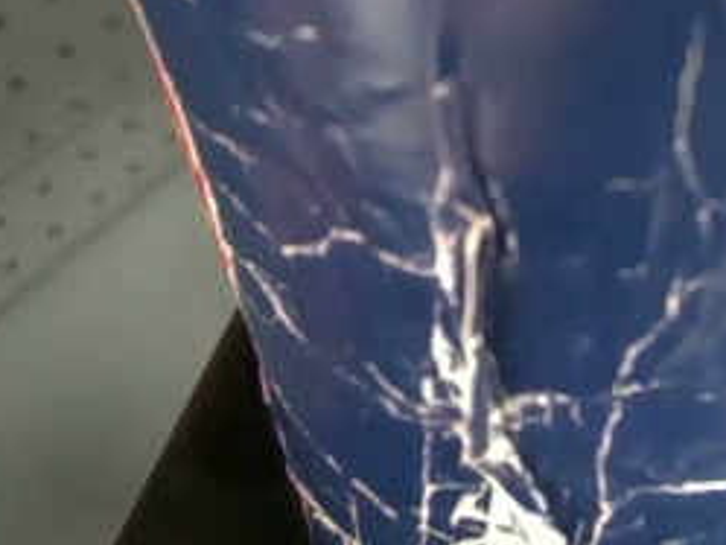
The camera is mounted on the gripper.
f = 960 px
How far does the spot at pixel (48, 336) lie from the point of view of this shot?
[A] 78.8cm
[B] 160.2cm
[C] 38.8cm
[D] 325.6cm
[C] 38.8cm
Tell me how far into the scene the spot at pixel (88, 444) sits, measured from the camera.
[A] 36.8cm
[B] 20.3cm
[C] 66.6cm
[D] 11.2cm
[A] 36.8cm
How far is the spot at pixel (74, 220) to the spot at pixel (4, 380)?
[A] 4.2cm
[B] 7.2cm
[B] 7.2cm
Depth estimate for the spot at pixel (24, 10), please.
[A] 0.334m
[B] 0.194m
[A] 0.334m
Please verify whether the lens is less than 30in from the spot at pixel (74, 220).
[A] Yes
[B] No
[A] Yes
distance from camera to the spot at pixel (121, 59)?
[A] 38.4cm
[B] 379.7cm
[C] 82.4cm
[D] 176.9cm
[A] 38.4cm
